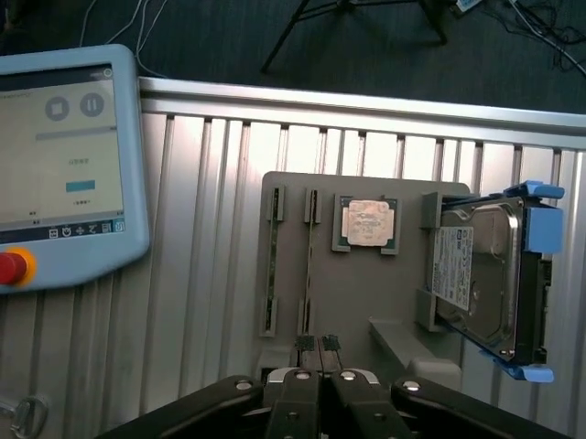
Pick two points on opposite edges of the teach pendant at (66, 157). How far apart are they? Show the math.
Physical size ≈ 22.6 cm
Opposite edges: (59, 50), (76, 283)
Size in pixels = √((76 − 59)² + (283 − 50)²) = 234 px
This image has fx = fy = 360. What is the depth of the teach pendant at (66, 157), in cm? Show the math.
Distance from the camera = focal length × physical size ÷ size in pixels = 360 × 22.6 ÷ 234 = 34.8 cm
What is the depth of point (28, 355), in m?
0.374
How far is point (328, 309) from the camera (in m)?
0.358
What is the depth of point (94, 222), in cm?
34.0
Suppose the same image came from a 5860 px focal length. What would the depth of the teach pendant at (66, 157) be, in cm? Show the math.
Distance from the camera = focal length × physical size ÷ size in pixels = 5860 × 22.6 ÷ 234 = 566.0 cm
